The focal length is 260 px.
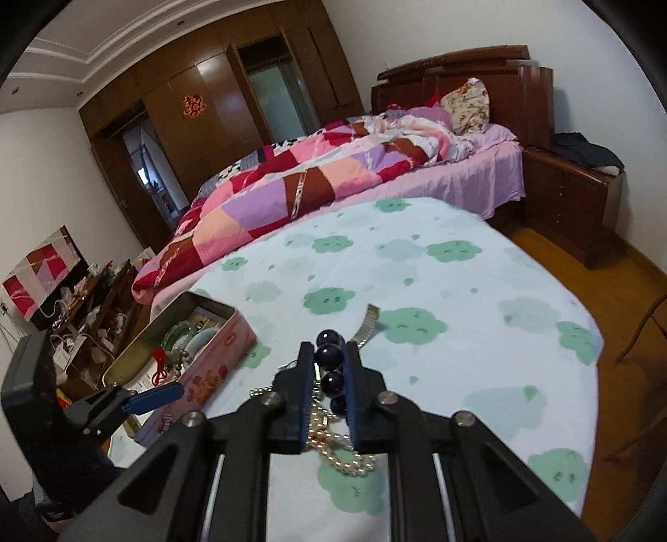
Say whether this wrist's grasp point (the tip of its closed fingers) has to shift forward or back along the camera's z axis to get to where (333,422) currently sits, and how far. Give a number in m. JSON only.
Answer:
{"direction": "forward", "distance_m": 0.059}

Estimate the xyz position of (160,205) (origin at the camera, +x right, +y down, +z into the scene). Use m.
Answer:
(-2.819, -1.343, 3.552)

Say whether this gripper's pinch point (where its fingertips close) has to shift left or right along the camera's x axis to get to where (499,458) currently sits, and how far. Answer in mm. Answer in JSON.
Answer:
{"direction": "right", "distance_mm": 47}

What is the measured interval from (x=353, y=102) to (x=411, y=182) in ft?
9.188

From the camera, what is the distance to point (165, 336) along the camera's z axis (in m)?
0.320

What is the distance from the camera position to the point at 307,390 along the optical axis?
8.8cm

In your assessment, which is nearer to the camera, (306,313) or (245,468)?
(245,468)

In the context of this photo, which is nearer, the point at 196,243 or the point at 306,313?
the point at 306,313

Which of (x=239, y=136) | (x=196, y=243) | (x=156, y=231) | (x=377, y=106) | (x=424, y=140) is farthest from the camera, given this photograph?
(x=156, y=231)

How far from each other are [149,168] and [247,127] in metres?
2.258

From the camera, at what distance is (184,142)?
8.144 ft

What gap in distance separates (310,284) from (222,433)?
0.914 feet

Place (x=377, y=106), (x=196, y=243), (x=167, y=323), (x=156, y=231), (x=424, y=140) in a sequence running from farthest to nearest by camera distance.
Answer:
(x=156, y=231) > (x=377, y=106) > (x=424, y=140) > (x=196, y=243) > (x=167, y=323)

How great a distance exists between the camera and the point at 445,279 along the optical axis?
259 mm

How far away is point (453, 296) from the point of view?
0.239m

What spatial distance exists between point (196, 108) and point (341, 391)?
3485mm

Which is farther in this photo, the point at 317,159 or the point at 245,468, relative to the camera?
the point at 317,159

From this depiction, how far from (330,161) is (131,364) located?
1015 millimetres

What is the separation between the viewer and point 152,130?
291.7 centimetres

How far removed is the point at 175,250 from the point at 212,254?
0.199 m

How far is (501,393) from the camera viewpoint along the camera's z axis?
0.147m

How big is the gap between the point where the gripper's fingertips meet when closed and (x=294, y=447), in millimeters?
66

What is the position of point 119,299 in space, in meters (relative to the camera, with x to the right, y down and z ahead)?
(-1.757, 0.129, 1.654)

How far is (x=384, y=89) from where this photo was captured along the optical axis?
1.972 metres

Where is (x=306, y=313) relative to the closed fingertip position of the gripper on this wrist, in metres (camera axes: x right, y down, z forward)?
(-0.023, -0.002, 0.172)

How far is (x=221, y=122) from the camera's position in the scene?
2504 millimetres

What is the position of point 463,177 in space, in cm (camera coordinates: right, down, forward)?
(58.4, -45.3, 90.0)
